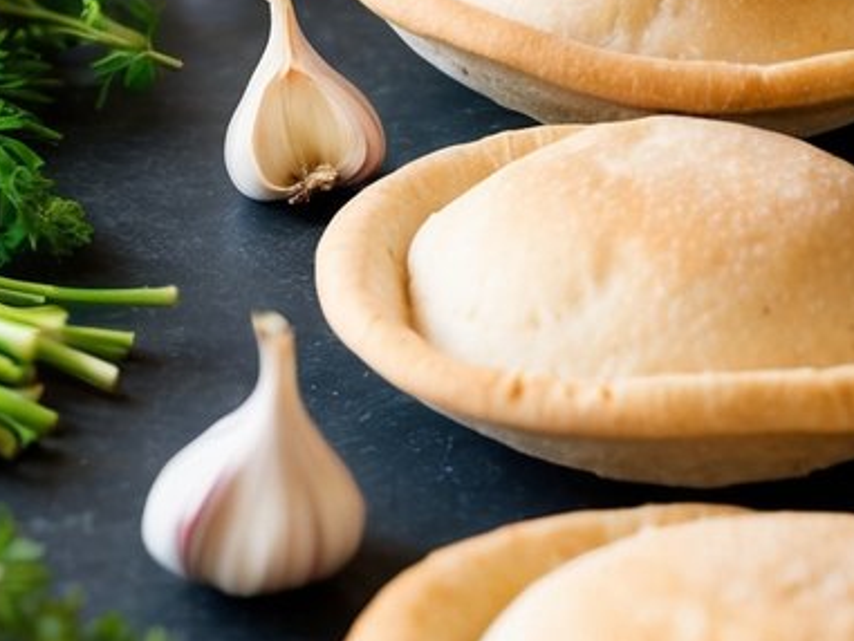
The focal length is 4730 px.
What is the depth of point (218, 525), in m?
1.099
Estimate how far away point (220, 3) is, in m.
1.309
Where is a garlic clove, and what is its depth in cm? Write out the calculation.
Location: (258, 487)
Edge pixels: (227, 592), (292, 330)
Apparent span = √((292 - 227)² + (592 - 330)²) = 270 px
True span ≈ 6.3 cm
Depth = focal length · true span / apparent span = 4730 · 6.3 / 270 = 110.4 cm
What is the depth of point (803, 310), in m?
1.115
